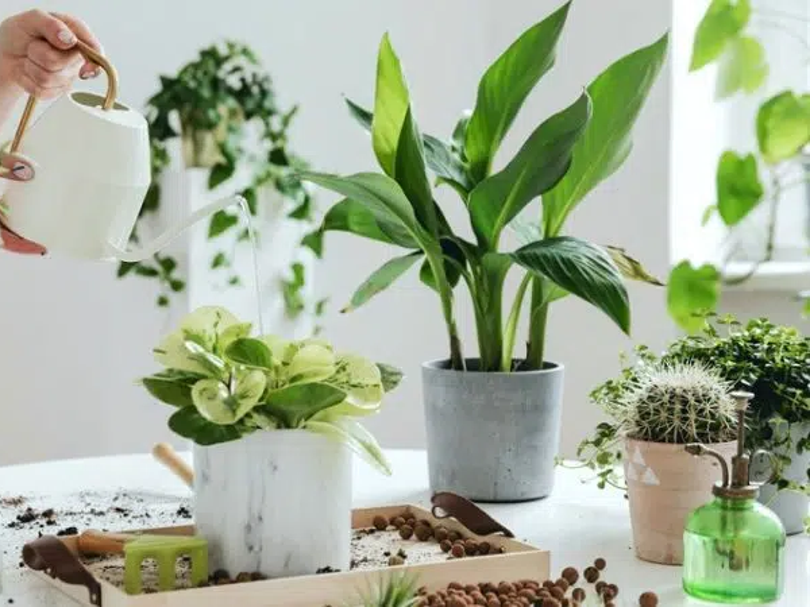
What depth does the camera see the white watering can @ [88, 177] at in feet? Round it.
5

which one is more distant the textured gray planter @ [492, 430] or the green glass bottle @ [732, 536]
textured gray planter

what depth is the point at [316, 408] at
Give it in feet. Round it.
5

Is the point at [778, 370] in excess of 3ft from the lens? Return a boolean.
true

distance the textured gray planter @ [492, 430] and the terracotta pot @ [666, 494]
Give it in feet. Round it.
1

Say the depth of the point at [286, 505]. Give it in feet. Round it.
5

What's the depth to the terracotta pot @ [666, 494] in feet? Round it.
5

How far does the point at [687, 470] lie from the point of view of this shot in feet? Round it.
5

